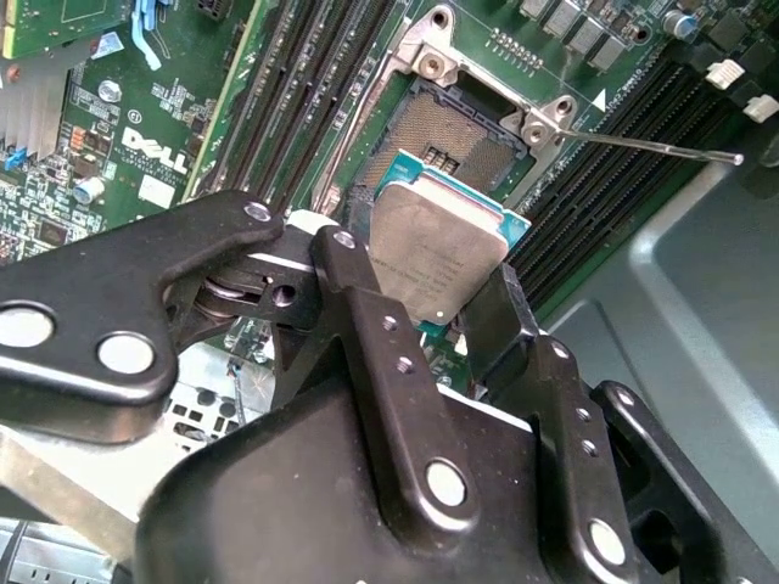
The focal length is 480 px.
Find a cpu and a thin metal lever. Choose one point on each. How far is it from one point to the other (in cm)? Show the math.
Cpu: pixel (441, 243), depth ≈ 14.4 cm
Thin metal lever: pixel (657, 145), depth ≈ 13.6 cm
Difference in the image plane ≈ 6.7 cm
Depth difference = 14.4 - 13.6 = 0.8 cm
Total distance = √(difference in the image plane² + depth difference²) = √(6.7² + 0.8²) = 6.7 cm
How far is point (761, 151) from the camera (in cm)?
17.3
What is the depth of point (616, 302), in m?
0.204
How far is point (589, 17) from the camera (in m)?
0.154
